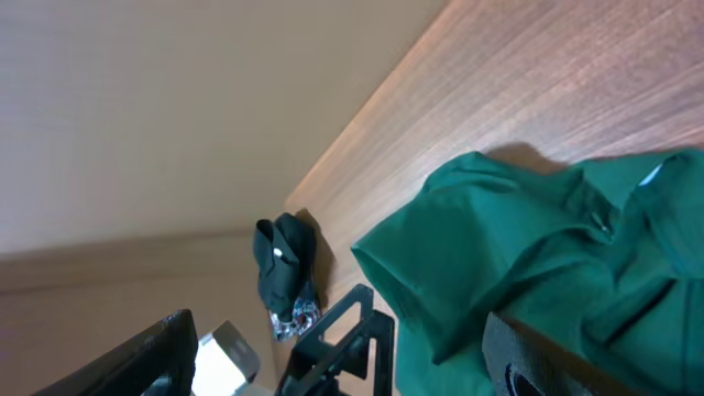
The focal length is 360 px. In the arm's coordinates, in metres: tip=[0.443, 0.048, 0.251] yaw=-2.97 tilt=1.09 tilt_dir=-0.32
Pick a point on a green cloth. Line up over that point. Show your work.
Green cloth: pixel (563, 249)
Where the gripper would land: (679, 257)
Gap right in the image ≈ -0.059 m
Gap up in the image ≈ -0.001 m
Image right, in the arm's axes = (cos(yaw), sin(yaw)) = (cos(-2.97), sin(-2.97)) = (-0.985, -0.171)
Image up, in the arm's axes = (-sin(yaw), cos(yaw)) = (0.171, -0.985)
Move = gap right × image right + gap up × image up = -0.059 × (-0.985, -0.171) + (-0.001) × (0.171, -0.985) = (0.058, 0.011) m
Goal = tip + move = (0.443, 0.048) + (0.058, 0.011) = (0.501, 0.059) m
Length of the move = √(0.058² + 0.011²) = 0.059 m
Lined up before the move (within 0.02 m)? 0.059 ≥ 0.02, so no
